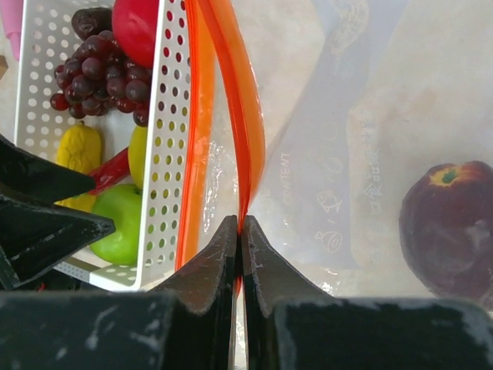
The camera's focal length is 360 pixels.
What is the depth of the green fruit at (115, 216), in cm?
33.3
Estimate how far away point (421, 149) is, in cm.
26.5
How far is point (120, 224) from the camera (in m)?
0.326
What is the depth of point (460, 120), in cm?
25.3
